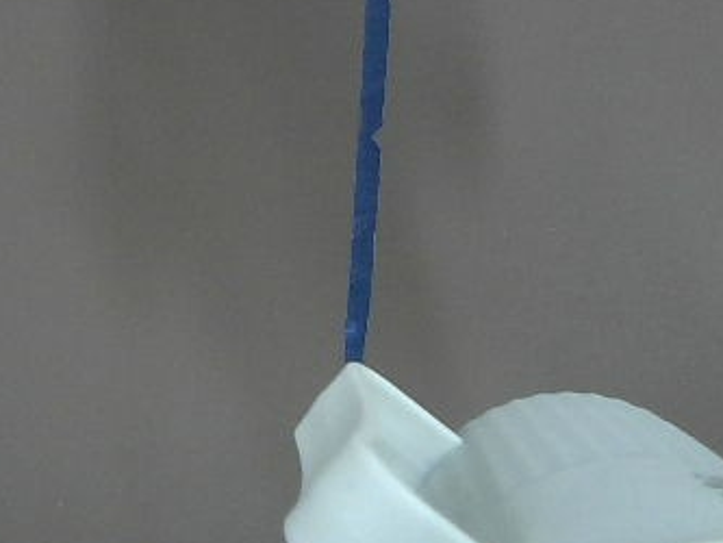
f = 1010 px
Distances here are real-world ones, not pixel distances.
[request] Measure the straight-line distance from the spot at pixel <654, 77> to the spot at pixel <691, 200>. No need to be exact. Tell me briefly.
[reply] Best guess: 0.05 m.
[request] How far away from the viewer does the spot at pixel <654, 77> sit? No need to be exact. Tell me briefly.
[reply] Somewhere near 0.39 m.
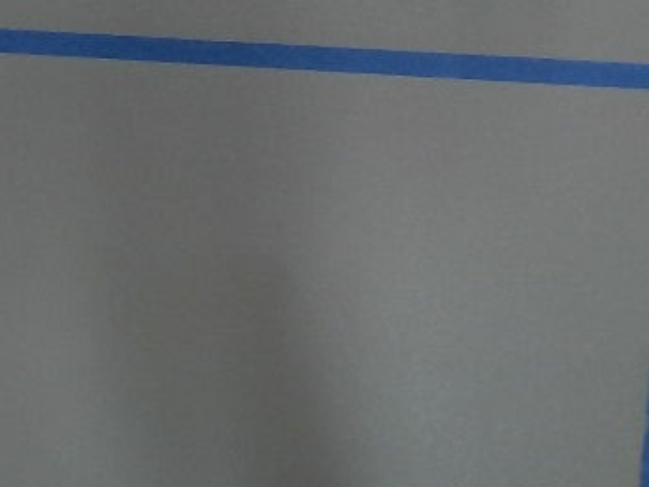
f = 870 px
[request] Measure the straight-line distance from the spot at pixel <10, 167> to the spot at pixel <608, 446>. No need to be exact. Tell me briefly.
[reply] Best guess: 0.27 m.
[request] How far away from the viewer does the spot at pixel <116, 418> sit? No need to be exact. Tell me briefly.
[reply] Somewhere near 0.37 m.
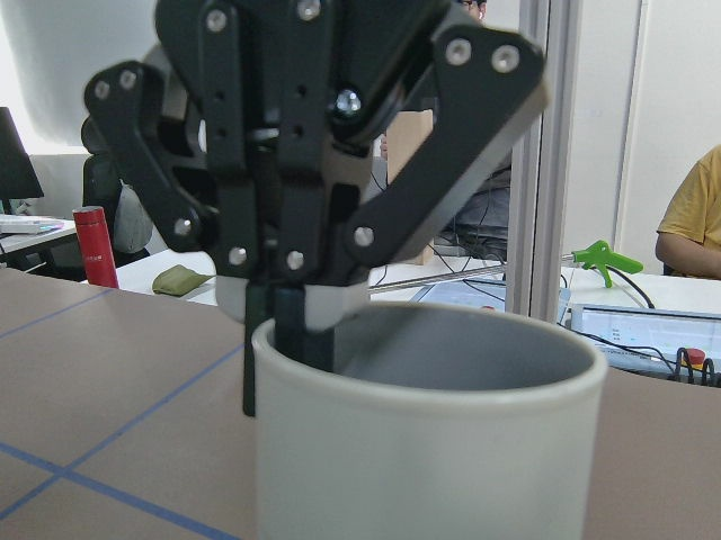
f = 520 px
[request] Measure the straight-line distance from the spot at pixel <43, 498> to the spot at pixel <548, 152>. No need to be exact. Tell me briefly.
[reply] Best guess: 0.63 m.
[request] How far away from the viewer does the spot at pixel <402, 249> sit? No need to be exact. Tell me briefly.
[reply] Somewhere near 0.13 m.
